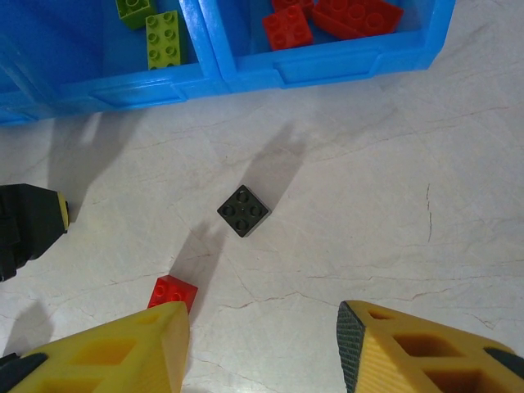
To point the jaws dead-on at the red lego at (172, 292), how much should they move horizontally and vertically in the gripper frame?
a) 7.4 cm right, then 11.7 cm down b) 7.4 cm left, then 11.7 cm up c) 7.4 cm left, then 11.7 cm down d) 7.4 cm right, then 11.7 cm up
c)
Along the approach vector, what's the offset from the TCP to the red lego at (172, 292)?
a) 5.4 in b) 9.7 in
a)
